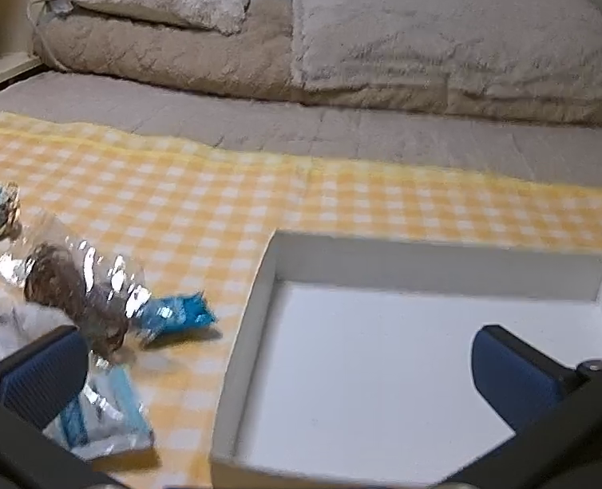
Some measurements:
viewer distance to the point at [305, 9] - 1.12 m
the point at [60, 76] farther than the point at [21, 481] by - 1.00 m
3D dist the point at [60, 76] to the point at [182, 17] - 0.27 m
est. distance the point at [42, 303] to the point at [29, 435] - 0.41 m
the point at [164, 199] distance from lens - 0.67 m
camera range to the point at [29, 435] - 0.07 m
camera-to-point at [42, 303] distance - 0.44 m
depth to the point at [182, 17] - 1.08 m
